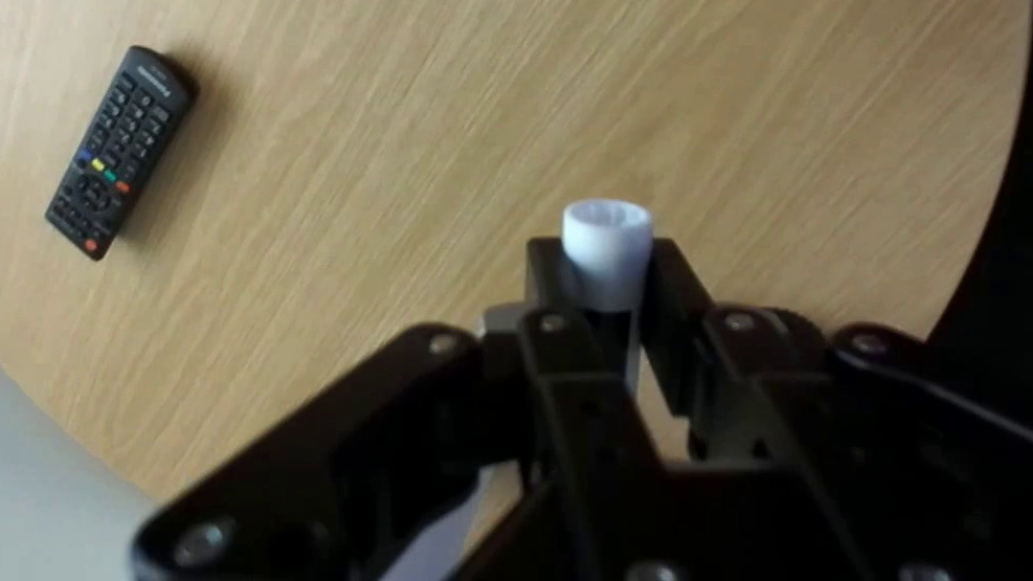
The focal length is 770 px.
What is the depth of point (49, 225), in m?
0.572
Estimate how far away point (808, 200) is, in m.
0.405
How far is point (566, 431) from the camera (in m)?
0.093
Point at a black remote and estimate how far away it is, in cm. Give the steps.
Pixel: (149, 97)
Edge pixels: (85, 134), (151, 171)
Apparent size = sqrt((151 - 85)^2 + (171 - 134)^2) = 76 px
True size: about 4.9 cm
Distance from the camera = focal length * true size / apparent size = 770 * 4.9 / 76 = 49.6 cm
